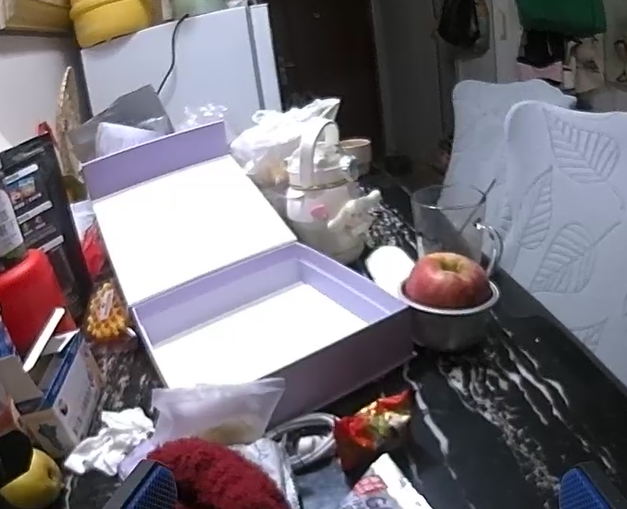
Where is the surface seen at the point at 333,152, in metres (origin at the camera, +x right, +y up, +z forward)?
(0.024, 0.131, 0.594)

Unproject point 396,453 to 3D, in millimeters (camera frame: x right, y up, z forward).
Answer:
(62, -151, 330)

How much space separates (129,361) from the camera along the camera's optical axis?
0.512 m

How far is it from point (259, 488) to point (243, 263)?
13.97 inches

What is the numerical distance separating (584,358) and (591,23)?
6.341 ft

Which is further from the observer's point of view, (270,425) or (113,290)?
(113,290)

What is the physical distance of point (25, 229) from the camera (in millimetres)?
521

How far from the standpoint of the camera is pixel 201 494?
238mm

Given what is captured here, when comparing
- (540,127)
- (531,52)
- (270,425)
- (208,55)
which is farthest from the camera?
(531,52)

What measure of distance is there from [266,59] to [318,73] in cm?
285.3

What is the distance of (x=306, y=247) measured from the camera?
1.870 ft

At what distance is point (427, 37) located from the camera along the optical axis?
121.14 inches

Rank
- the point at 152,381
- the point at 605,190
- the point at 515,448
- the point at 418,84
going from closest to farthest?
the point at 515,448 → the point at 152,381 → the point at 605,190 → the point at 418,84

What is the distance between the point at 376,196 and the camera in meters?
0.614

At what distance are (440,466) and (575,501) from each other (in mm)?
243

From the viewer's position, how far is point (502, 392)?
36.8 centimetres

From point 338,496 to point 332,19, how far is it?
402.5 centimetres

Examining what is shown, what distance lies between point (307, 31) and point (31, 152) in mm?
3635

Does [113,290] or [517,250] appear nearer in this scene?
[113,290]

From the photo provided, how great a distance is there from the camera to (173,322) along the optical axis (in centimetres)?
53.1

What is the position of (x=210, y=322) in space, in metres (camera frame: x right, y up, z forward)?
(-0.124, -0.079, 0.547)

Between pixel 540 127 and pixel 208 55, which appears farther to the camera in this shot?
pixel 208 55

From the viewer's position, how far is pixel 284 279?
595 millimetres
